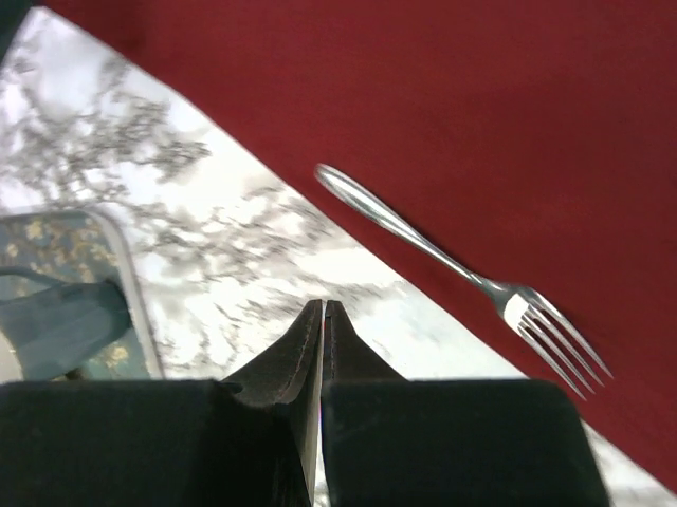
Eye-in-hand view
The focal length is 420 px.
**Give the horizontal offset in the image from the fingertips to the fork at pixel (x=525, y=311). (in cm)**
right by 10.9

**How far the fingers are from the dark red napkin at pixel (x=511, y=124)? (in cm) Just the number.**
13.7

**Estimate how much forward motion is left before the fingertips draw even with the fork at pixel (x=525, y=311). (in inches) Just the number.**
1.7

